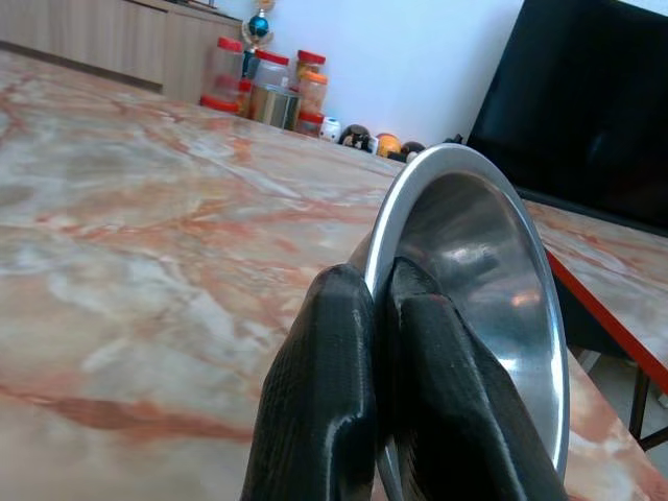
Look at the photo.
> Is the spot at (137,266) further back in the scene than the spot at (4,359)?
yes
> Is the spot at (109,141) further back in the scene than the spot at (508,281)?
yes
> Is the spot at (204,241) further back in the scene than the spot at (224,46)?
no
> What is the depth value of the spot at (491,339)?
175 mm
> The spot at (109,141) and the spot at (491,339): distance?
508 mm
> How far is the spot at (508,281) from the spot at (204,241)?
258 mm
